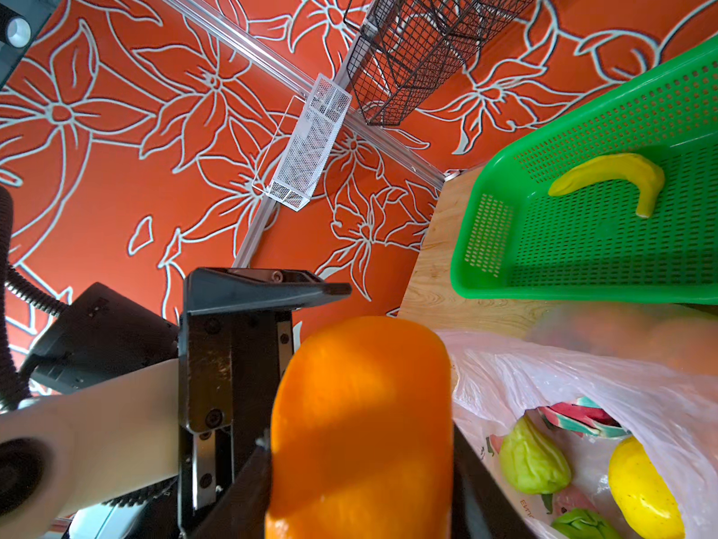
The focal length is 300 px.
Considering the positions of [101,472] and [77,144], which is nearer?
[101,472]

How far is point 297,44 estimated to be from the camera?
66.9cm

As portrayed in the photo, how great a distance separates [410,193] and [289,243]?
0.387 m

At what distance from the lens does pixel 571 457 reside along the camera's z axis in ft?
1.130

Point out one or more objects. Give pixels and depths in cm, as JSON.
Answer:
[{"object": "banana", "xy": [615, 175], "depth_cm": 40.3}, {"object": "dragon fruit", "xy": [581, 415], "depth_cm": 30.4}, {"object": "green basket", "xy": [470, 270], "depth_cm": 52.5}]

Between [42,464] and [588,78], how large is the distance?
2.324 ft

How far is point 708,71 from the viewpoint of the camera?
29.9 centimetres

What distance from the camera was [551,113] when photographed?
22.24 inches

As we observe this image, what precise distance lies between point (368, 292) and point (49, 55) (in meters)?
0.826

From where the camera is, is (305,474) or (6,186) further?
(6,186)

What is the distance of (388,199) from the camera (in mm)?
873

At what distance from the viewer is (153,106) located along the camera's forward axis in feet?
2.176

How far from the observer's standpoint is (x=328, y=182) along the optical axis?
80.9cm

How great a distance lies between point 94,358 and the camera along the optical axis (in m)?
0.184

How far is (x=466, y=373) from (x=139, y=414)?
254 mm

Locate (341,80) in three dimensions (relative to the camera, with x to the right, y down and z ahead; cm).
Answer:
(-3.8, -39.7, 66.5)

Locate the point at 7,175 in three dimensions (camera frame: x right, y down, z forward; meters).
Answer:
(-0.665, -0.167, 0.577)

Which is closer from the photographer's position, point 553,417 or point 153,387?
point 153,387
